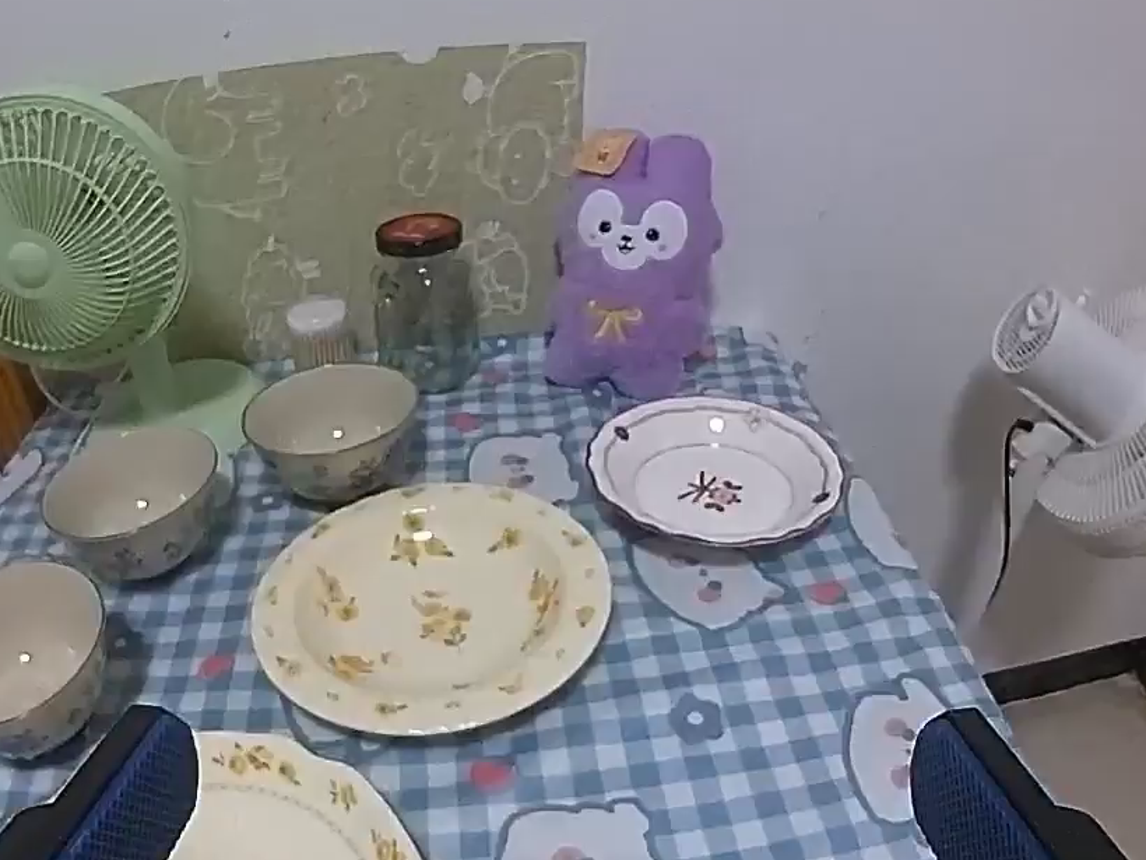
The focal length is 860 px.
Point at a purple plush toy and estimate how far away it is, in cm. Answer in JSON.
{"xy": [632, 308], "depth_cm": 68.1}
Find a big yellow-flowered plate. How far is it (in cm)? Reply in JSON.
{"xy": [446, 604], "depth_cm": 51.3}
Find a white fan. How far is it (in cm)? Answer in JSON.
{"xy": [1145, 376], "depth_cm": 67.6}
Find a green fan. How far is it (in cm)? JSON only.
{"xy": [51, 206], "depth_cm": 46.6}
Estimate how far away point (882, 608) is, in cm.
50.2
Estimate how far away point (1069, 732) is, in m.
1.23
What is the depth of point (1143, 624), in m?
1.24
